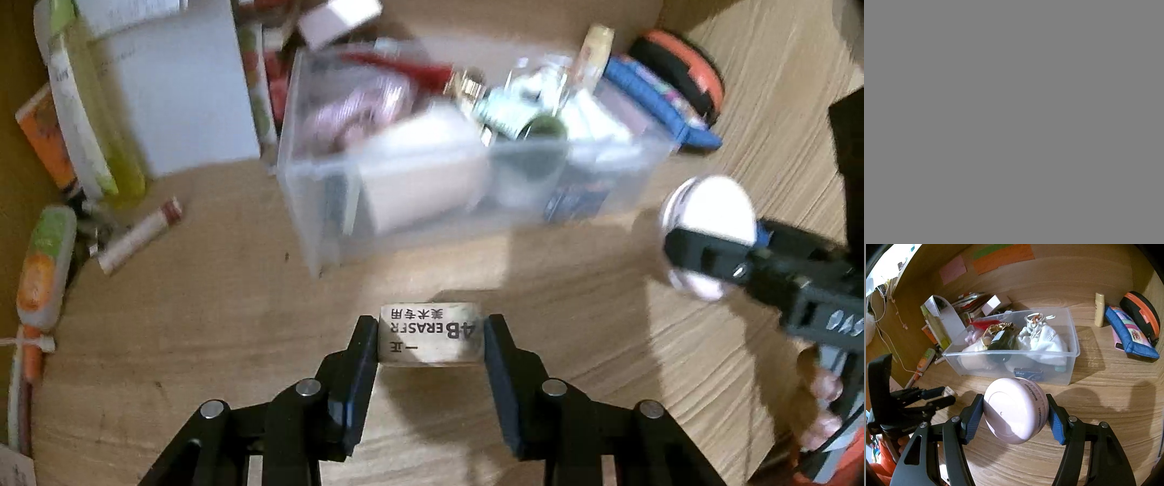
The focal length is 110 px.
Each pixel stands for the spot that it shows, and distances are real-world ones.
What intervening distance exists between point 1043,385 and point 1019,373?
46 mm

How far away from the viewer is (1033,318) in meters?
0.180

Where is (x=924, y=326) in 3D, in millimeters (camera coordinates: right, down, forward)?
(-379, -174, 355)

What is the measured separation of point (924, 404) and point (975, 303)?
32.9 centimetres

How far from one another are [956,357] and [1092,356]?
0.278 metres

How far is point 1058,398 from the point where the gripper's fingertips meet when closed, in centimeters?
7.7

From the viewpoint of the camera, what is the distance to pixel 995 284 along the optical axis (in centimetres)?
30.5

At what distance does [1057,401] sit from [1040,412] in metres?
0.096

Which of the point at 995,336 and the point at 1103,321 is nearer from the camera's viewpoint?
the point at 995,336

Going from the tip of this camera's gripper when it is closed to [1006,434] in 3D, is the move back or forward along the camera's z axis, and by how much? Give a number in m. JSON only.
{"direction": "back", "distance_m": 0.048}

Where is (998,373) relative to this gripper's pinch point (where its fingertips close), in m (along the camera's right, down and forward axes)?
(-0.029, -0.025, 0.083)

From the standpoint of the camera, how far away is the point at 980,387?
225 mm

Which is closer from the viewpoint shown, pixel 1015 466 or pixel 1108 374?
pixel 1015 466

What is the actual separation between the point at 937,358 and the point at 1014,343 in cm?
35.8

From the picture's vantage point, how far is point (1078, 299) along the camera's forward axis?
0.847ft

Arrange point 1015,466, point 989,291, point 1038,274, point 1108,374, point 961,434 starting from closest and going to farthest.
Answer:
point 961,434, point 1015,466, point 1108,374, point 1038,274, point 989,291

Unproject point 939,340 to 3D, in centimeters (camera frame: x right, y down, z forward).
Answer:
(-27.7, -10.1, 35.7)

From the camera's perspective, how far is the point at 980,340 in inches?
8.36

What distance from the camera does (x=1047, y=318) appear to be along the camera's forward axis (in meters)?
0.179

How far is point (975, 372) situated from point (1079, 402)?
8.03 inches

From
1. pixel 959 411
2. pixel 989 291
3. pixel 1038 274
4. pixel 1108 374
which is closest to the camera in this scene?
pixel 1108 374

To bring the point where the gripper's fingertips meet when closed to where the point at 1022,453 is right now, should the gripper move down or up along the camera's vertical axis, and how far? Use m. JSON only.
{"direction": "down", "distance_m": 0.077}

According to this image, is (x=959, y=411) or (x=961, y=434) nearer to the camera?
(x=961, y=434)

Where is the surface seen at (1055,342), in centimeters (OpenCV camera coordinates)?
(6.1, -3.6, 15.5)

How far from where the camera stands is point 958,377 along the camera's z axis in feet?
0.881

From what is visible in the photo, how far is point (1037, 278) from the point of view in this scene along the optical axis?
0.841 feet

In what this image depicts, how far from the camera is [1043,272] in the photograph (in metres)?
0.237
